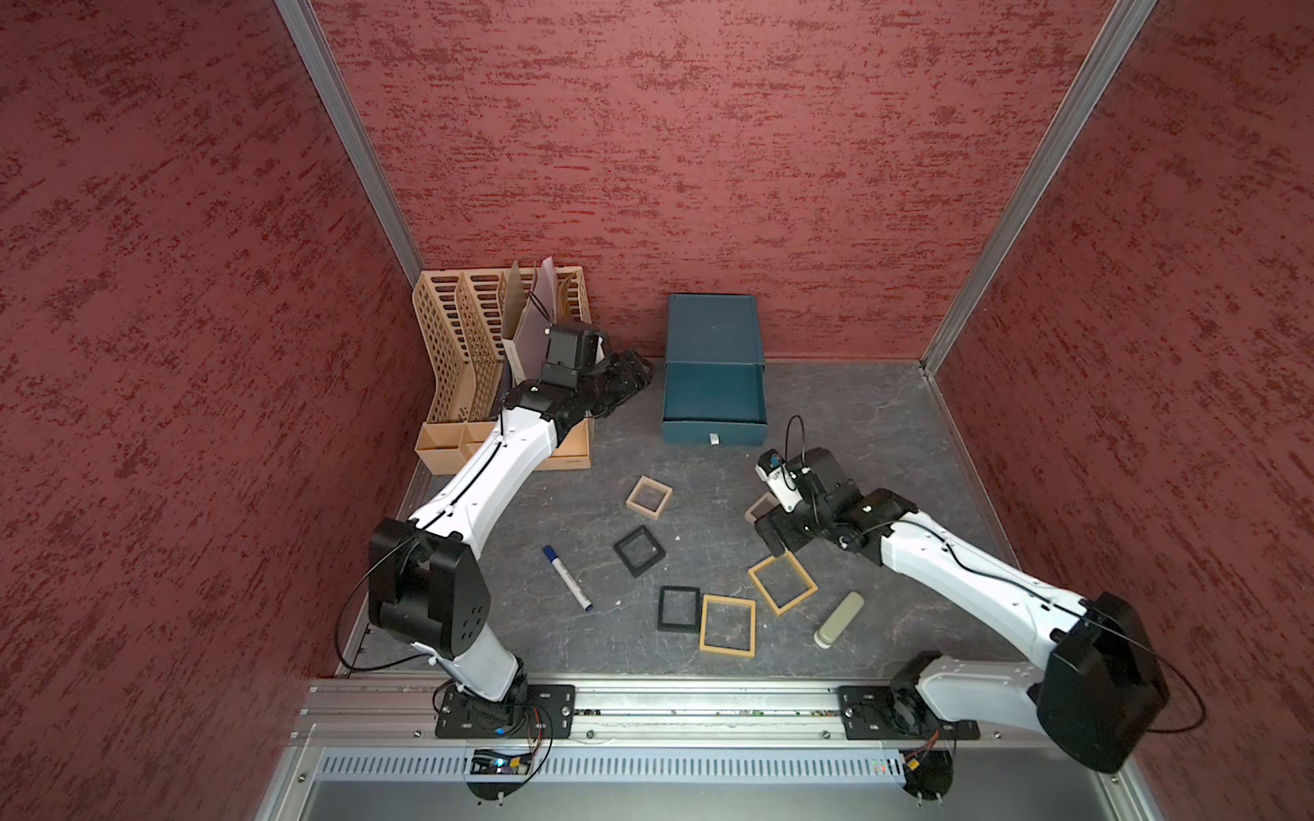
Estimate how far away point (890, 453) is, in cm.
107.6
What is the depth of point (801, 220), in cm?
98.1
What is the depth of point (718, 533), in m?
0.952
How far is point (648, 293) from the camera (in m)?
1.116
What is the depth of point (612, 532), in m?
0.949
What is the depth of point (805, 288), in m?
1.107
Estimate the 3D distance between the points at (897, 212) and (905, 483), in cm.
54.3
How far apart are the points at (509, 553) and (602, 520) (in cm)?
18.0
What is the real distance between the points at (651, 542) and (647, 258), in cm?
58.1
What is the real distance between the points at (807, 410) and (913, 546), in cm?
62.1
